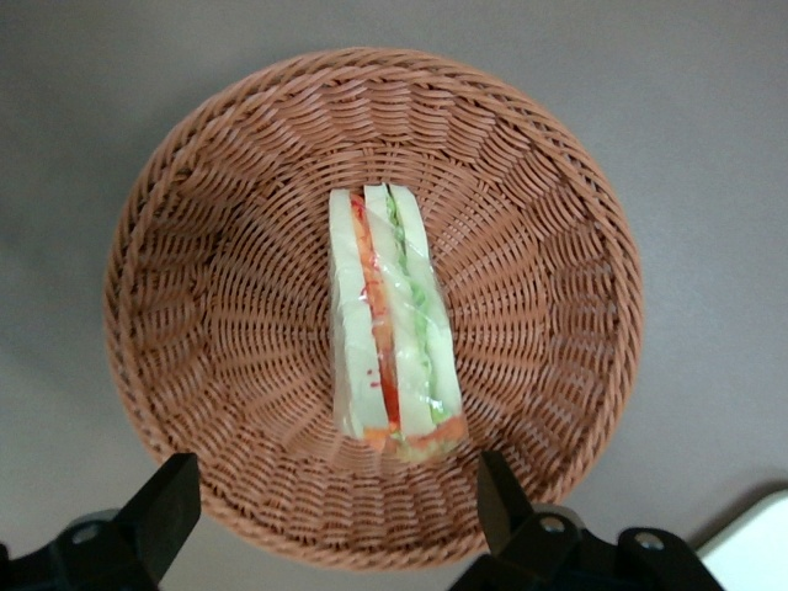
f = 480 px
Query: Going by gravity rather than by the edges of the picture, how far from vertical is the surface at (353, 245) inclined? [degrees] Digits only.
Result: 41
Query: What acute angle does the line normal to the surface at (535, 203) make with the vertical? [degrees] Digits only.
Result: 63
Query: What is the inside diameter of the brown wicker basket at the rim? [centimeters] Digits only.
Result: 27.3
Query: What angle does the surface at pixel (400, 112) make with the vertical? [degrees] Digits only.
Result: 38
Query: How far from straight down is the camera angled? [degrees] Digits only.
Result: 13
